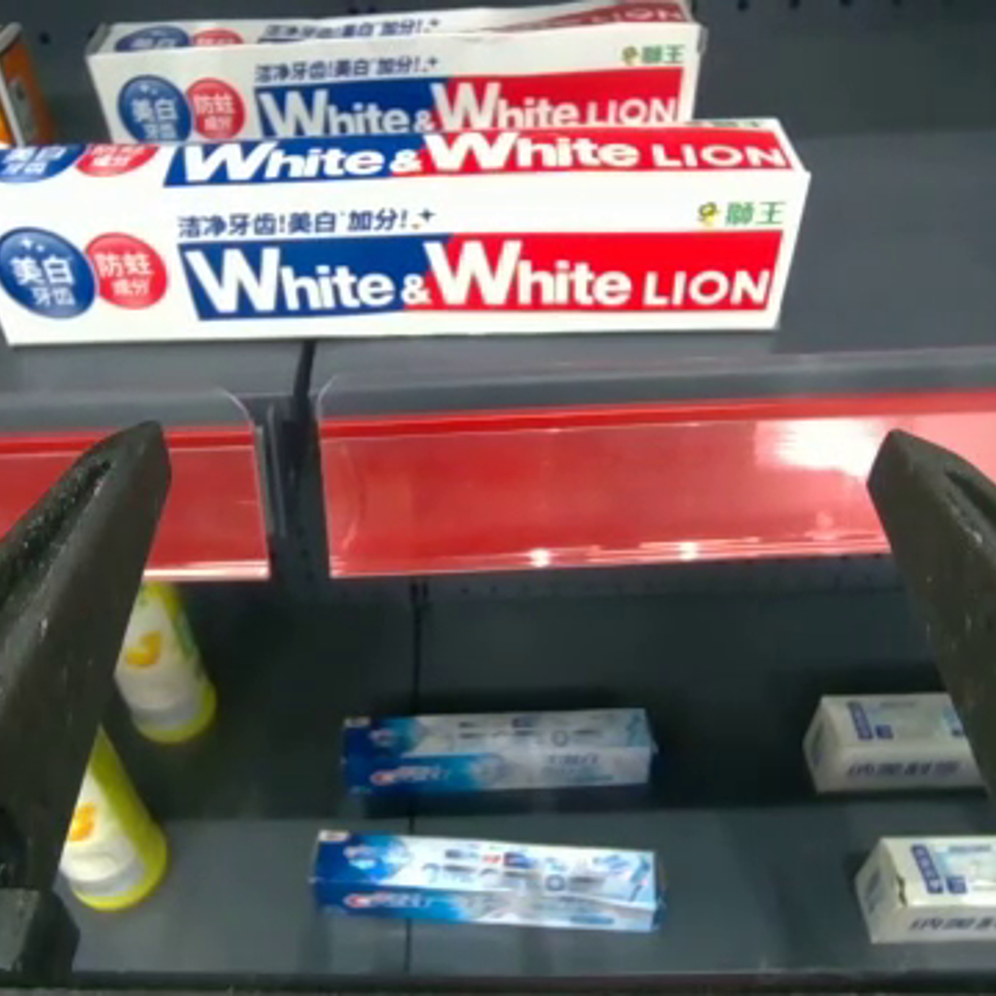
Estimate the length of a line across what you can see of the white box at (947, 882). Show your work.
True span ≈ 5.8 cm
Opposite edges: (946, 836), (949, 939)
Span in the image = √((949 - 946)² + (939 - 836)²) = 103 px
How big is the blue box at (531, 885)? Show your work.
True span ≈ 20.5 cm
Opposite edges: (313, 871), (661, 894)
Span in the image = √((661 - 313)² + (894 - 871)²) = 349 px
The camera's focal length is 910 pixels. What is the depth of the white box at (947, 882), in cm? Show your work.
Distance from the camera = focal length × true span / span in the image = 910 × 5.8 / 103 = 51.2 cm
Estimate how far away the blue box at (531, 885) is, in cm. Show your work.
Distance from the camera = focal length × true span / span in the image = 910 × 20.5 / 349 = 53.5 cm
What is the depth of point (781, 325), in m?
0.241
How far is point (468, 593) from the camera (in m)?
0.709
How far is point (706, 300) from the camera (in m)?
0.232
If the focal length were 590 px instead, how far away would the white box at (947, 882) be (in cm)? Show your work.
Distance from the camera = focal length × true span / span in the image = 590 × 5.8 / 103 = 33.2 cm
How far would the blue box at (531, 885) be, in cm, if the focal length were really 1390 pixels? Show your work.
Distance from the camera = focal length × true span / span in the image = 1390 × 20.5 / 349 = 81.6 cm
